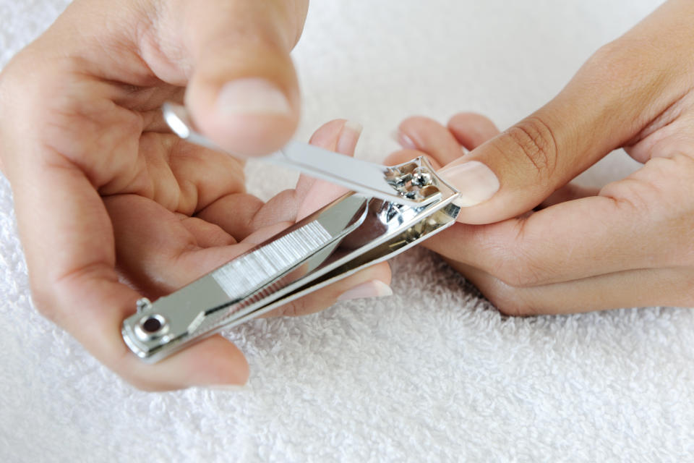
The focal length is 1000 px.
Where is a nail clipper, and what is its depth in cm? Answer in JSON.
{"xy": [301, 245], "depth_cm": 22.2}
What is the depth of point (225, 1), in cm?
20.1
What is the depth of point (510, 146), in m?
0.245
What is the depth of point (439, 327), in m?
0.257
